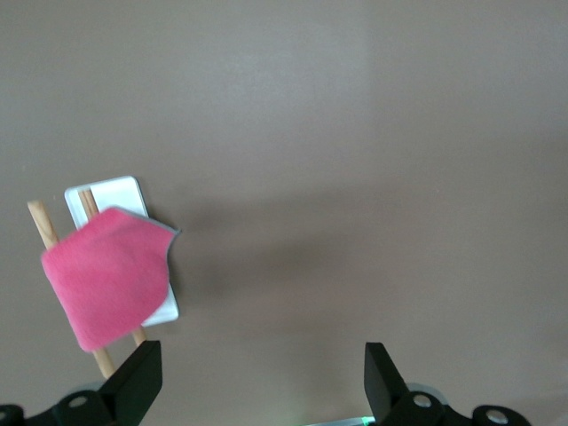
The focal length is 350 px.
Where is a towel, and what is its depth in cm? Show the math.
Pixel: (107, 274)
Opposite edges: (61, 302), (172, 241)
Apparent span = sqrt((172 - 61)**2 + (302 - 241)**2) = 127 px
Physical span ~ 16.1 cm
Distance = focal length * physical span / apparent span = 350 * 16.1 / 127 = 44.4 cm
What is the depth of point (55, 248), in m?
0.40
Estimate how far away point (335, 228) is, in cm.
55.0
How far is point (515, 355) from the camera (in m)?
0.64
